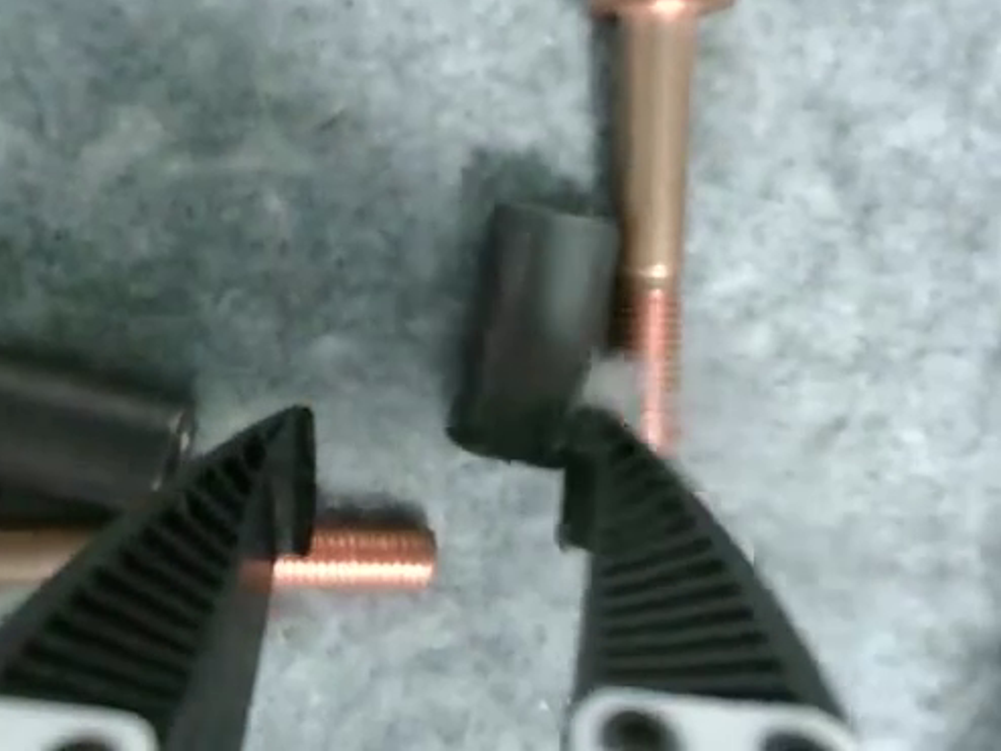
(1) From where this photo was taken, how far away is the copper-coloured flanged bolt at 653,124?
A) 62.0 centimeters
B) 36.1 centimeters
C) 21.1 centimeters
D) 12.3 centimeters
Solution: D) 12.3 centimeters
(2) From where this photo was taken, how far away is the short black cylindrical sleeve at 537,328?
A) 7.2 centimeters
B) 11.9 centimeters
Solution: B) 11.9 centimeters
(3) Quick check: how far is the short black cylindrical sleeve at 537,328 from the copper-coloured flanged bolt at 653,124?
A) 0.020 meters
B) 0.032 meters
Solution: B) 0.032 meters
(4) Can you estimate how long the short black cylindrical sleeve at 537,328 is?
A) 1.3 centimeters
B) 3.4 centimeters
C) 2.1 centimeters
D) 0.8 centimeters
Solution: B) 3.4 centimeters
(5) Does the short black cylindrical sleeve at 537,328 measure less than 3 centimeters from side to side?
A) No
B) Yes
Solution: B) Yes
